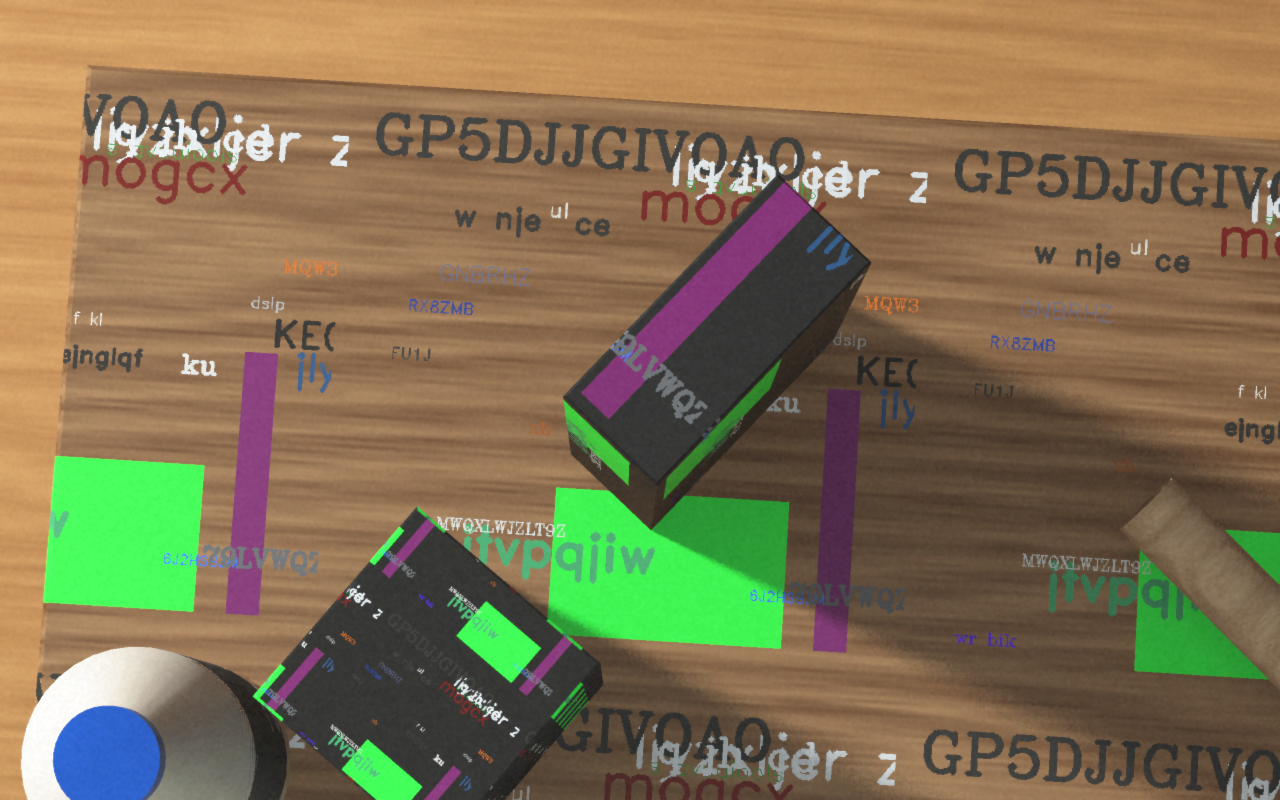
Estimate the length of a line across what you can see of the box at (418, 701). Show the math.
Physical span ~ 6.9 cm
Opposite edges: (351, 780), (514, 590)
Span in pixels = sqrt((514 - 351)**2 + (780 - 590)**2) = 250 px
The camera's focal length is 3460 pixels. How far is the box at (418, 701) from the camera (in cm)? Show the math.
Distance from the camera = focal length * physical span / span in pixels = 3460 * 6.9 / 250 = 95.5 cm
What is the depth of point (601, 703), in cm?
116.3
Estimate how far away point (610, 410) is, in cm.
99.5
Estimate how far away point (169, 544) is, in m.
1.17
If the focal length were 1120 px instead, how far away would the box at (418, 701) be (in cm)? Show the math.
Distance from the camera = focal length * physical span / span in pixels = 1120 * 6.9 / 250 = 30.9 cm
